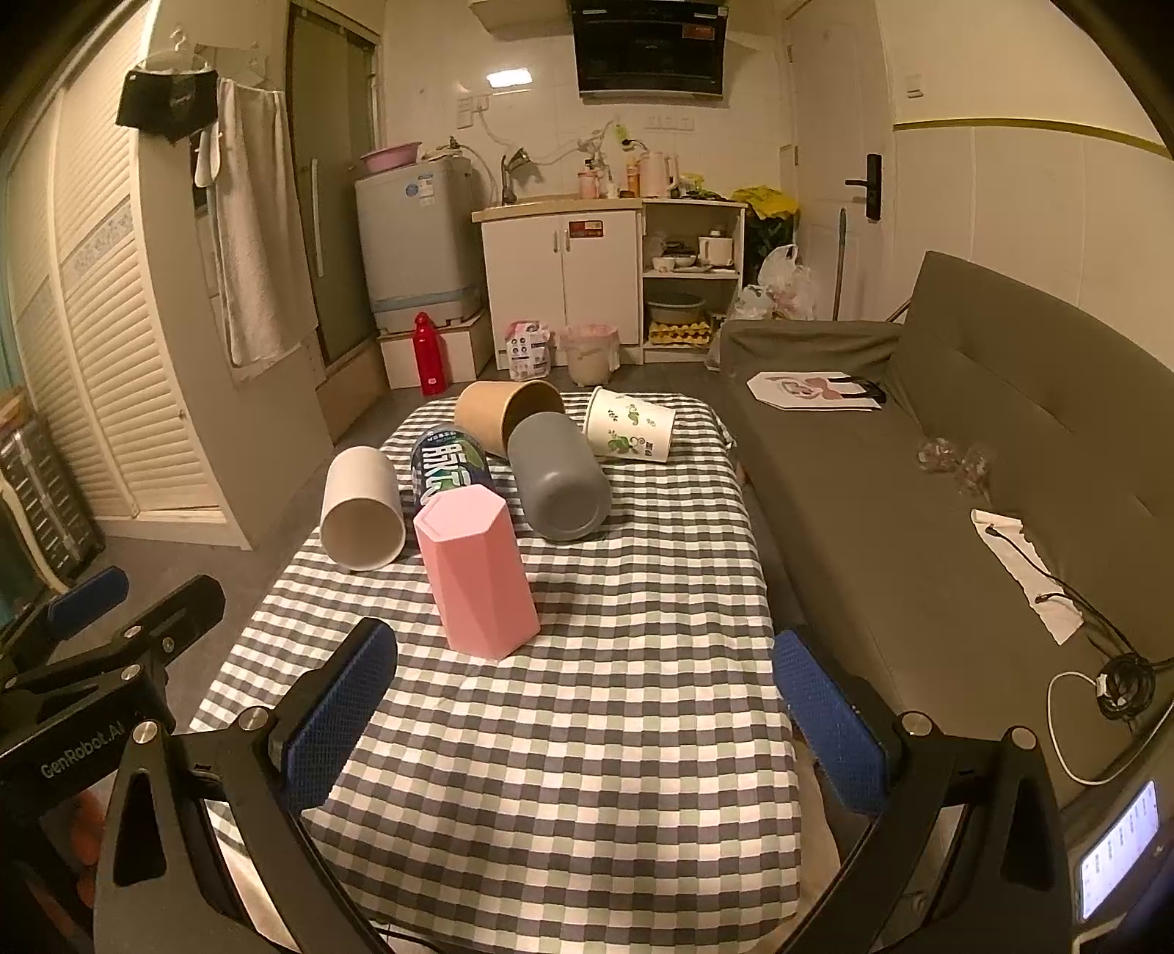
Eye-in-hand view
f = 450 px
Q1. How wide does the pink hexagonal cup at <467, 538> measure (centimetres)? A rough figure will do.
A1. 5 cm

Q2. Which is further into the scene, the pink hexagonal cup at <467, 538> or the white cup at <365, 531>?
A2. the white cup

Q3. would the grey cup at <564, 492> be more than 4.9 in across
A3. no

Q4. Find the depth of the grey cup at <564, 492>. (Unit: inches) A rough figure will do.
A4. 13 in

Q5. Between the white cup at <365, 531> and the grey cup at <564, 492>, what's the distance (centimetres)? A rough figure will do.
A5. 17 cm

